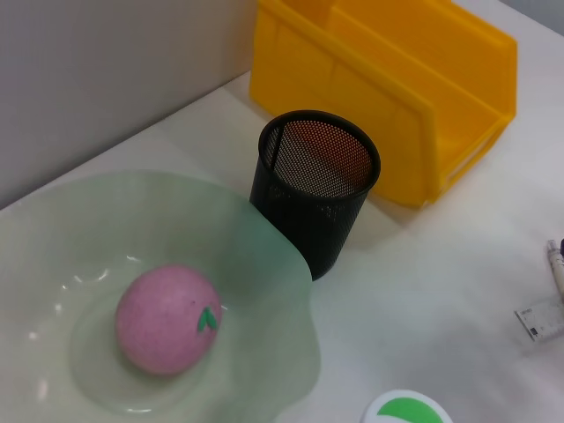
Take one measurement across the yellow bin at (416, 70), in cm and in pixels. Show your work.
Real size ~ 23.5 cm
Edges: (258, 103), (515, 103)
Size in pixels = 515 - 258 = 257 px
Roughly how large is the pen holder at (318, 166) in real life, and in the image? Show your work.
Real size ~ 9.2 cm
Edges: (281, 231), (339, 117)
Size in pixels = sqrt((339 - 281)**2 + (231 - 117)**2) = 128 px
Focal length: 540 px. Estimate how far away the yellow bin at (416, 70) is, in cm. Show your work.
Depth = focal length * real size / size in pixels = 540 * 23.5 / 257 = 49.4 cm
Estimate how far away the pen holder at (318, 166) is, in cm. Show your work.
Depth = focal length * real size / size in pixels = 540 * 9.2 / 128 = 38.8 cm
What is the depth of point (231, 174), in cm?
47.1
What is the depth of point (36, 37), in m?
0.345
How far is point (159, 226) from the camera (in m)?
0.392
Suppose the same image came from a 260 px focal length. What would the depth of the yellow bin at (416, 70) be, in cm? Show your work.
Depth = focal length * real size / size in pixels = 260 * 23.5 / 257 = 23.8 cm
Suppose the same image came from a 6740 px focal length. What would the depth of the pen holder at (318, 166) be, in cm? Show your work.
Depth = focal length * real size / size in pixels = 6740 * 9.2 / 128 = 484.4 cm
